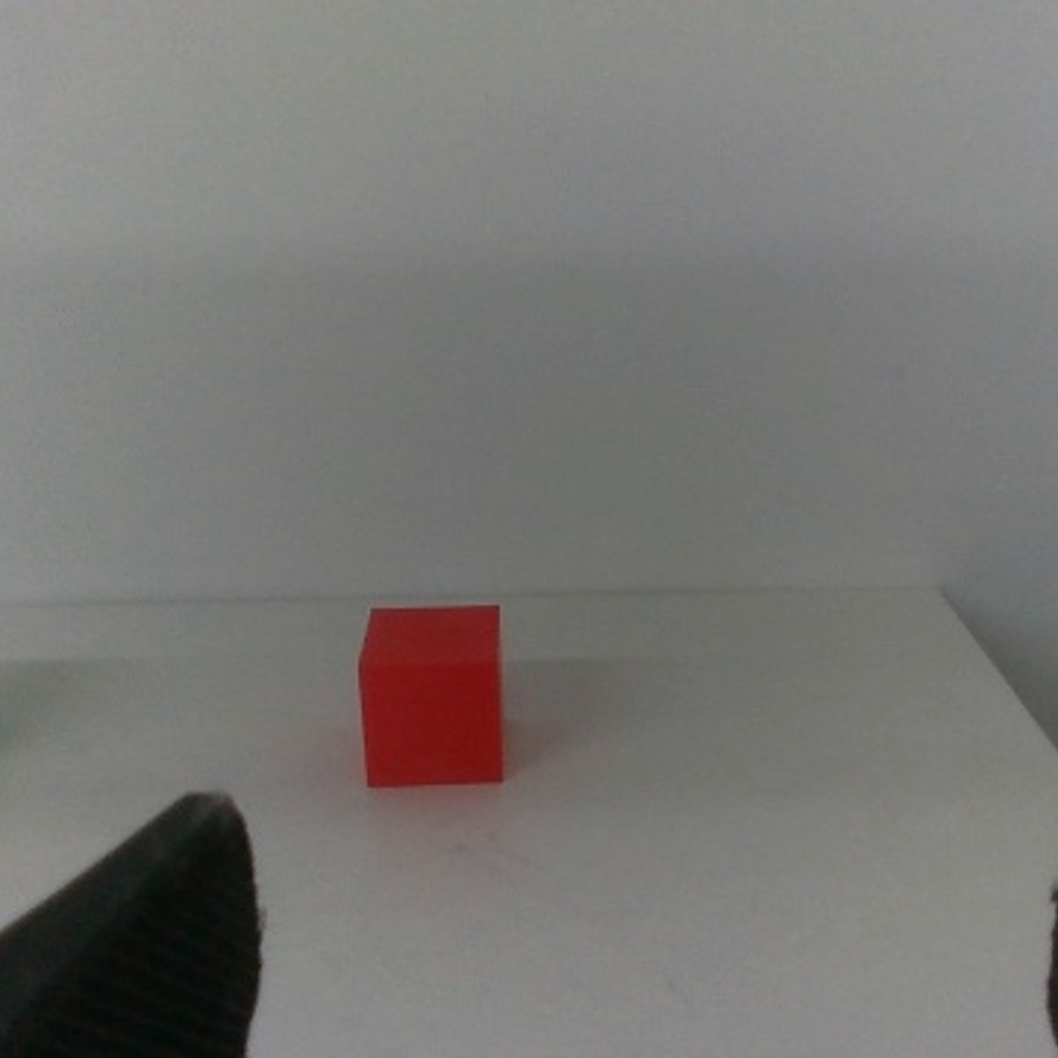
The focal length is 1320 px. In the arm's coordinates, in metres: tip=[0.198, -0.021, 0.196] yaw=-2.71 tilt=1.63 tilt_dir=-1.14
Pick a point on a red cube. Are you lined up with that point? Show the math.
Red cube: pixel (433, 695)
Where the gripper would land if lowered straight down: below the picture
Offset right in the picture: about -0.067 m
Offset up in the picture: about 0.341 m
Picture right, in the arm's axes = (cos(yaw), sin(yaw)) = (cos(-2.71), sin(-2.71)) = (-0.908, -0.418)
Picture up, in the arm's axes = (-sin(yaw), cos(yaw)) = (0.418, -0.908)
Move = offset right * picture right + offset up * picture up = -0.067 * (-0.908, -0.418) + 0.341 * (0.418, -0.908) = (0.203, -0.282) m
Goal = tip + move = (0.198, -0.021) + (0.203, -0.282) = (0.401, -0.303) m
Distance to move = sqrt(0.203^2 + (-0.282)^2) = 0.347 m
Lined up (within 0.02 m)? 0.347 >= 0.02, so no
